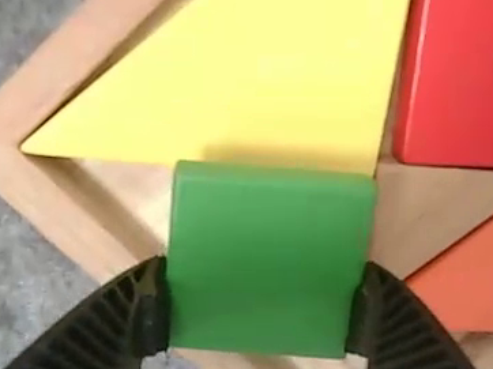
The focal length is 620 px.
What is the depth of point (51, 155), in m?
0.124
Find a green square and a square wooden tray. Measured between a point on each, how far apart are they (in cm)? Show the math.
Green square: pixel (267, 241), depth ≈ 11.0 cm
Square wooden tray: pixel (101, 211), depth ≈ 12.7 cm
Offset across the image ≈ 3.3 cm
Depth offset = 12.7 − 11.0 = 1.7 cm
Total distance = √(offset across the image² + depth offset²) = √(3.3² + 1.7²) = 3.7 cm
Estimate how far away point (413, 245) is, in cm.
12.8
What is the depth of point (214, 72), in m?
0.117
